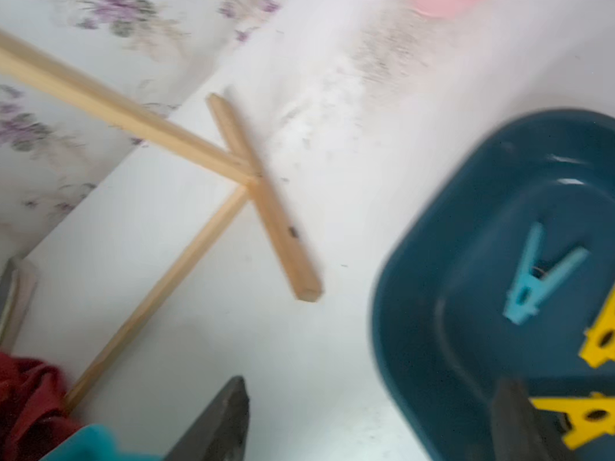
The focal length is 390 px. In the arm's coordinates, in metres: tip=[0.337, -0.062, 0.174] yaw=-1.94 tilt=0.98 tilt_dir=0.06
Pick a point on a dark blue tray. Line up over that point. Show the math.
Dark blue tray: at (408, 291)
Where the gripper would land: (515, 373)
Gap right in the image ≈ -0.048 m
Gap up in the image ≈ 0.041 m
Image right, in the arm's axes = (cos(yaw), sin(yaw)) = (cos(-1.94), sin(-1.94)) = (-0.361, -0.933)
Image up, in the arm's axes = (-sin(yaw), cos(yaw)) = (0.933, -0.361)
Move = gap right × image right + gap up × image up = -0.048 × (-0.361, -0.933) + 0.041 × (0.933, -0.361) = (0.056, 0.030) m
Target = tip + move = (0.337, -0.062) + (0.056, 0.030) = (0.393, -0.032) m
Length of the move = √(0.056² + 0.030²) = 0.064 m
Lined up to begin with (within 0.02 m)? 0.064 ≥ 0.02, so no
